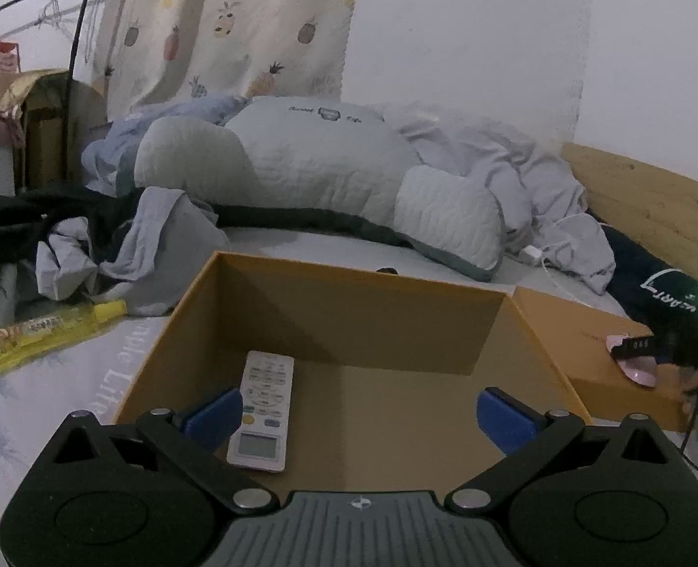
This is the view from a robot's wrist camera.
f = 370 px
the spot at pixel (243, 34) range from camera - 113.5 centimetres.
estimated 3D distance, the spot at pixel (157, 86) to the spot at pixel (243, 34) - 37.8 centimetres.
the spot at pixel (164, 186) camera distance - 51.5 centimetres.
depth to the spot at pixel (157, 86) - 112.8 centimetres.
